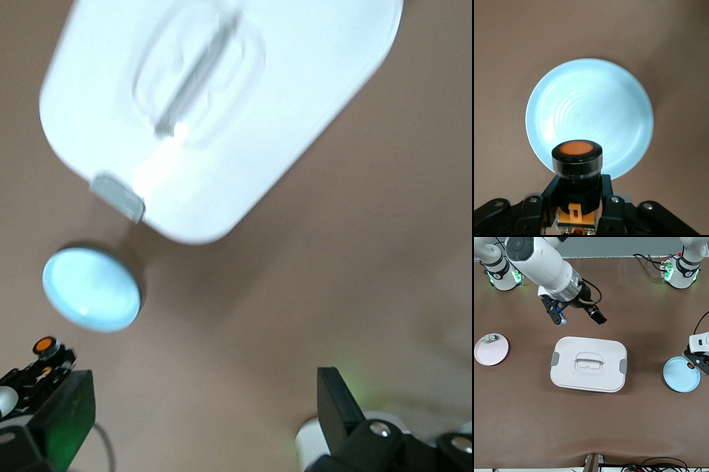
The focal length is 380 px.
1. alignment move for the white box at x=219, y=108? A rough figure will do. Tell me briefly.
Roughly 0 centimeters to the right and 16 centimeters up.
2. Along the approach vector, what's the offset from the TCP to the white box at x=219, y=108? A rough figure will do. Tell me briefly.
Approx. 21 centimeters.
